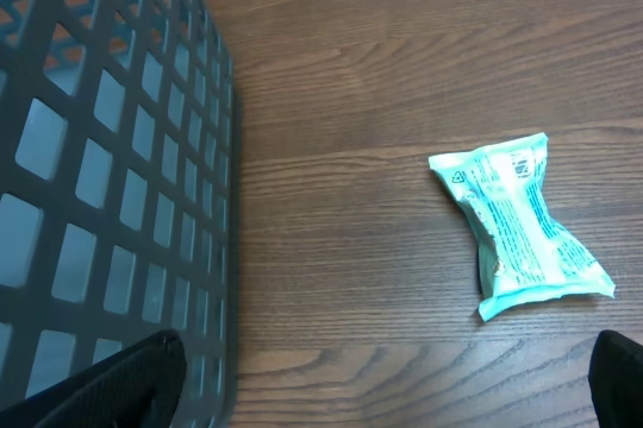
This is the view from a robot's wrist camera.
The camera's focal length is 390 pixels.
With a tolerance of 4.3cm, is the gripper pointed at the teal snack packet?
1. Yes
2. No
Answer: 2.
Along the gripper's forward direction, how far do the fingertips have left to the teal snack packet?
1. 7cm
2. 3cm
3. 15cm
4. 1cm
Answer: 3.
